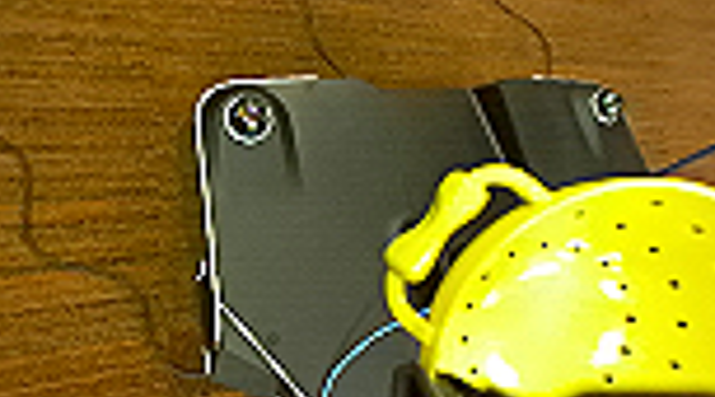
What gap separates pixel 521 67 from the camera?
805mm

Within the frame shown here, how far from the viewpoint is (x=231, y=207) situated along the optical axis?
43.8 centimetres

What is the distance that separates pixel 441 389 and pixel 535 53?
2.829 feet

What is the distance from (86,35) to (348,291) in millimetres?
596

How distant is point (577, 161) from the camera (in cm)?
61.3

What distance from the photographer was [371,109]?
0.534m

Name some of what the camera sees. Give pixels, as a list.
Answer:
- bright yellow bowl (586, 291)

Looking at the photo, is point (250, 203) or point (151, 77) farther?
point (151, 77)

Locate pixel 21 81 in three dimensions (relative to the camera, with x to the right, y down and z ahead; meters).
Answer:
(-0.513, -0.178, 0.639)

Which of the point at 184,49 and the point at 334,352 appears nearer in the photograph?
the point at 334,352

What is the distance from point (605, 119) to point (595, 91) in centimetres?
4.9

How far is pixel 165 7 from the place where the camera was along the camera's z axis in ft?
2.269

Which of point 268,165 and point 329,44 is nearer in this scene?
point 268,165

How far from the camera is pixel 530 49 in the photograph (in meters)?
0.851

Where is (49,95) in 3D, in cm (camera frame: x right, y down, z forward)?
(-46.2, -15.4, 62.8)

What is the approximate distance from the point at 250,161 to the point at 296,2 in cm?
45.4

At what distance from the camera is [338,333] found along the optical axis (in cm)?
41.4

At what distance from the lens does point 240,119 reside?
0.455 meters
